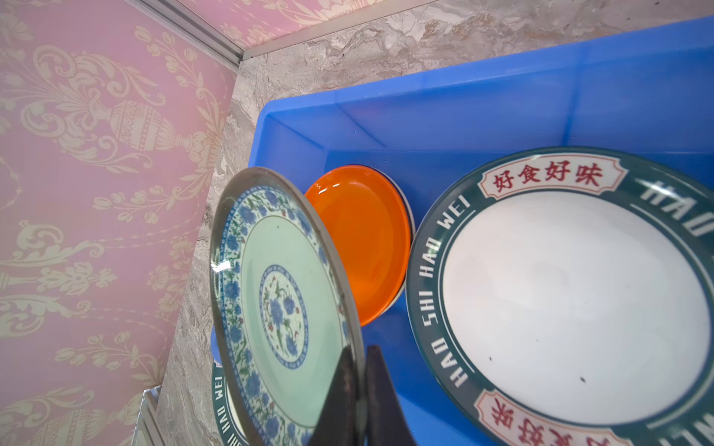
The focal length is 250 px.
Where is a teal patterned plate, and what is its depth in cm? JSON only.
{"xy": [286, 321], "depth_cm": 14.2}
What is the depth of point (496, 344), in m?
0.18
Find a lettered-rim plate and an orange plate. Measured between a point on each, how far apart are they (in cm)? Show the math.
Lettered-rim plate: pixel (630, 180), depth ≈ 14.4 cm
Orange plate: pixel (355, 199), depth ≈ 25.7 cm
Difference across the image ≈ 15.9 cm
Depth difference = 25.7 − 14.4 = 11.3 cm
Distance = √(difference across the image² + depth difference²) = √(15.9² + 11.3²) = 19.5 cm
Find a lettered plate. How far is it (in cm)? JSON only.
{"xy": [561, 267], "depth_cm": 16.5}
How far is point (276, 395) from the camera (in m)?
0.15
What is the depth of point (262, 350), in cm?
16.4
